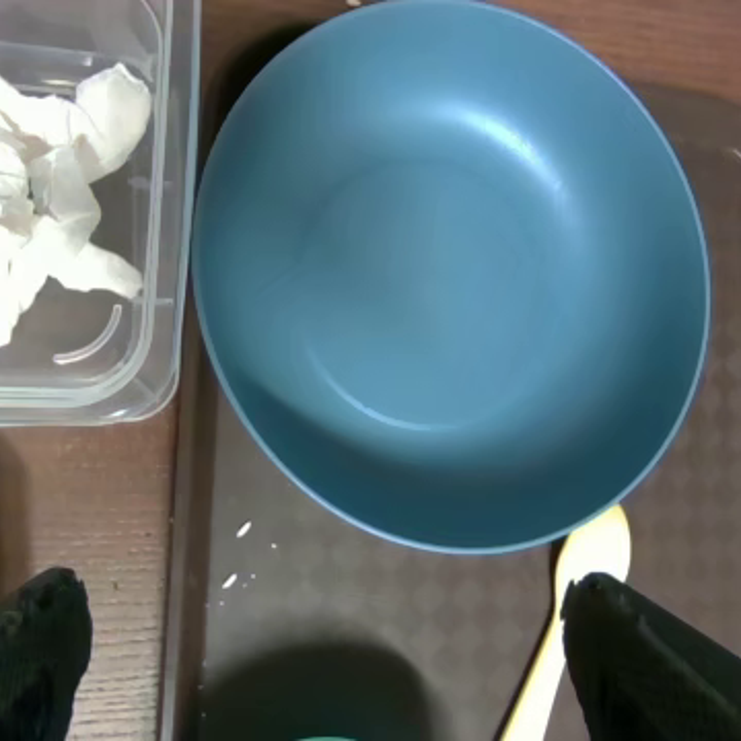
Give the vertical distance between the gripper's pointing direction and the brown tray at 350,637 in the hand-mounted camera view. I need it in mm. Digits only. Use signs: + is up.
-139
Which side would I find the brown tray at 350,637 on relative to my fingers, left or right?
right
